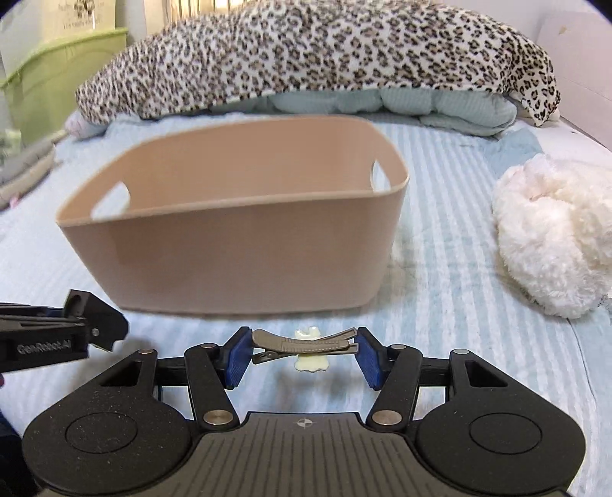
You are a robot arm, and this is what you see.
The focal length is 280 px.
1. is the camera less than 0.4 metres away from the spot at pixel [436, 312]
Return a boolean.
true
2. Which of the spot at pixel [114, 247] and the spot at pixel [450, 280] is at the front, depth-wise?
the spot at pixel [114, 247]
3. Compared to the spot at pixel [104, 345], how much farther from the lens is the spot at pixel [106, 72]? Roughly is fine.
roughly 0.48 metres
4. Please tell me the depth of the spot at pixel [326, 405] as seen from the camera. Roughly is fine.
roughly 0.19 metres
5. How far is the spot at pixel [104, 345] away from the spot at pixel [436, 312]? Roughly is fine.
roughly 0.27 metres
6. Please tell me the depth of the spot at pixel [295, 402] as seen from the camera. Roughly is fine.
roughly 0.19 metres
